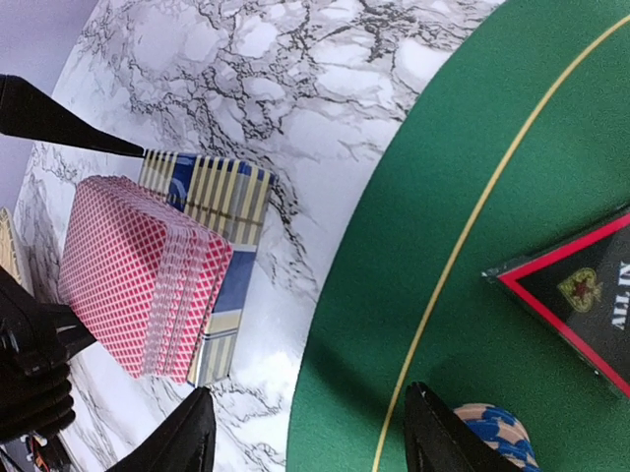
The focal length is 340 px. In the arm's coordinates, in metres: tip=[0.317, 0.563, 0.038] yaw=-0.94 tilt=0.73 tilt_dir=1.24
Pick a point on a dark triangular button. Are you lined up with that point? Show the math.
Dark triangular button: at (580, 295)
Where the gripper would land if lowered vertically: (337, 385)
Error right in the picture: about 0.078 m
Error up in the picture: about 0.031 m
Picture right, in the arm's axes = (cos(yaw), sin(yaw)) = (cos(-0.94), sin(-0.94)) = (0.590, -0.808)
Picture up, in the arm's axes = (-sin(yaw), cos(yaw)) = (0.808, 0.590)
Move = error right * picture right + error up * picture up = 0.078 * (0.590, -0.808) + 0.031 * (0.808, 0.590) = (0.071, -0.045) m
Target = tip + move = (0.317, 0.563) + (0.071, -0.045) = (0.388, 0.518) m
Length of the move = sqrt(0.071^2 + (-0.045)^2) = 0.084 m
Lined up (within 0.02 m)? 0.084 >= 0.02, so no
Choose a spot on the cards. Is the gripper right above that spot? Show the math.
Cards: at (138, 270)
Where the gripper would land if lowered vertically: (337, 385)
Error right in the picture: about -0.062 m
Error up in the picture: about 0.041 m
Picture right, in the arm's axes = (cos(yaw), sin(yaw)) = (cos(-0.94), sin(-0.94)) = (0.590, -0.808)
Picture up, in the arm's axes = (-sin(yaw), cos(yaw)) = (0.808, 0.590)
Move = error right * picture right + error up * picture up = -0.062 * (0.590, -0.808) + 0.041 * (0.808, 0.590) = (-0.003, 0.074) m
Target = tip + move = (0.317, 0.563) + (-0.003, 0.074) = (0.314, 0.637) m
Length of the move = sqrt((-0.003)^2 + 0.074^2) = 0.074 m
Lined up (within 0.02 m)? 0.074 >= 0.02, so no
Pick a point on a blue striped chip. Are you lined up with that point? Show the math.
Blue striped chip: at (497, 427)
Where the gripper would land if lowered vertically: (337, 385)
Error right in the picture: about 0.055 m
Error up in the picture: about -0.008 m
Picture right, in the arm's axes = (cos(yaw), sin(yaw)) = (cos(-0.94), sin(-0.94)) = (0.590, -0.808)
Picture up, in the arm's axes = (-sin(yaw), cos(yaw)) = (0.808, 0.590)
Move = error right * picture right + error up * picture up = 0.055 * (0.590, -0.808) + (-0.008) * (0.808, 0.590) = (0.026, -0.049) m
Target = tip + move = (0.317, 0.563) + (0.026, -0.049) = (0.343, 0.514) m
Length of the move = sqrt(0.026^2 + (-0.049)^2) = 0.055 m
Lined up (within 0.02 m)? 0.055 >= 0.02, so no
